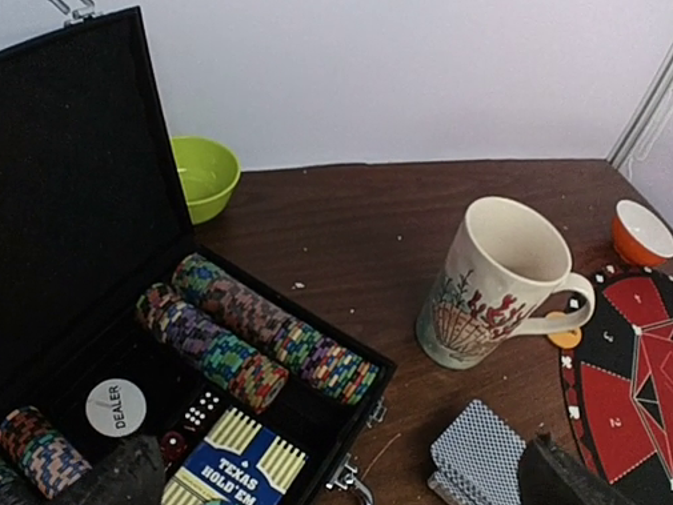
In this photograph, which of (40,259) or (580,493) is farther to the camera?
(40,259)

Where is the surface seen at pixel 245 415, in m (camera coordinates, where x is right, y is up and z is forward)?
(-0.064, -0.115, 0.298)

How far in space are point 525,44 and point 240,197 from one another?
439 mm

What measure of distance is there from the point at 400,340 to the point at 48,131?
33.3 centimetres

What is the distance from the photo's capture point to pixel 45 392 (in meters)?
0.264

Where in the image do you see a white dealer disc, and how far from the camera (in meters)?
(117, 407), 0.291 meters

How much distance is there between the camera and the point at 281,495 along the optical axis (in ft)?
0.861

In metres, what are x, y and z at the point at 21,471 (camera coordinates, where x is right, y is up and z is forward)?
(-0.204, -0.144, 0.219)

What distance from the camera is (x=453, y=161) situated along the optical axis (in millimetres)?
642

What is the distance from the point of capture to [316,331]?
14.04 inches

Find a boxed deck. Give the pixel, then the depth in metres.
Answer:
[224, 473], 0.263 metres

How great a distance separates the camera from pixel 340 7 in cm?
42.5

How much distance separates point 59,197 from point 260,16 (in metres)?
0.268

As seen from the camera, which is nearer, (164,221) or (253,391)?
(253,391)

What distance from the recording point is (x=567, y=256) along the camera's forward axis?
12.56 inches

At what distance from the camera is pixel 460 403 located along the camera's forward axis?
368 mm

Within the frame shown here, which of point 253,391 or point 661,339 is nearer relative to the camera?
point 253,391

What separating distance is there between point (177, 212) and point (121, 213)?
5.8 cm

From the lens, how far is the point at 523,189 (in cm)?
63.6
